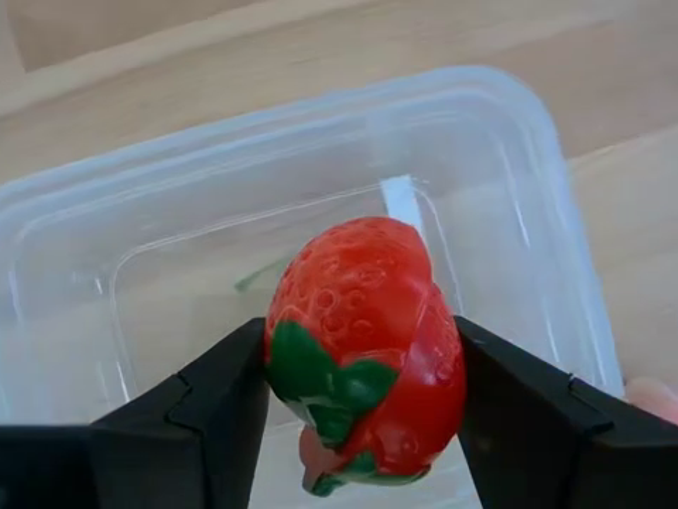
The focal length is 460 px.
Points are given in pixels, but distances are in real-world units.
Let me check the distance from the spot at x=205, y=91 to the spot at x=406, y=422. I get 0.153 m.
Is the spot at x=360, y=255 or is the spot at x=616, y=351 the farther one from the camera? My answer is the spot at x=616, y=351.
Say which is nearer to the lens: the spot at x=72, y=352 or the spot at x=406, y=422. The spot at x=406, y=422.
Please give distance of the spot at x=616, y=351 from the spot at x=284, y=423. Estimated: 0.138 m.
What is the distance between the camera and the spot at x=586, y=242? It's about 0.194 m away.
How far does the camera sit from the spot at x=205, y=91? The spot at x=205, y=91 sits about 0.180 m away.
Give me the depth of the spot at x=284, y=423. The camera is 0.179 m from the spot at x=284, y=423.
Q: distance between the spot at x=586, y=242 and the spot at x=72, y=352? Roughly 0.210 m.
